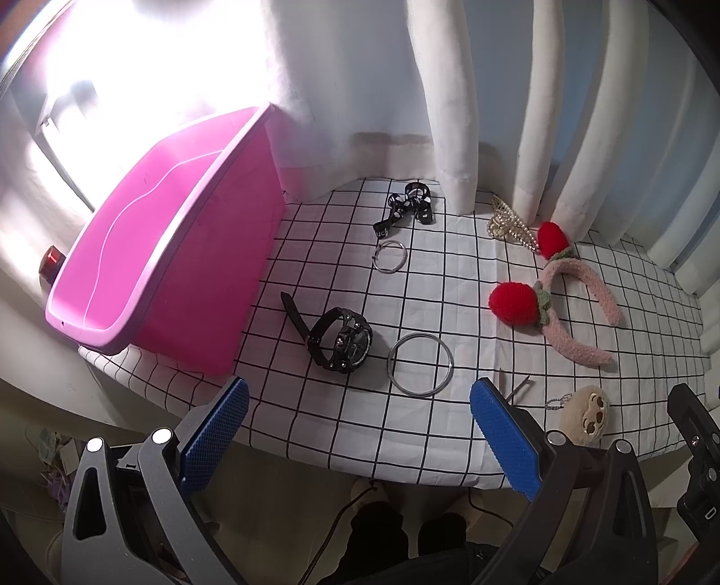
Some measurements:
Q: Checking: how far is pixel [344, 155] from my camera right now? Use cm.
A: about 39.9 centimeters
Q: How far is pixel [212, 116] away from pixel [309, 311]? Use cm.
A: about 33.4 centimeters
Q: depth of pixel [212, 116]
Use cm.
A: about 30.0 centimeters
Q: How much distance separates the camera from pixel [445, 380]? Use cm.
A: about 27.5 centimeters
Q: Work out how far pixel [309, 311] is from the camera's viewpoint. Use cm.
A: about 33.6 centimeters
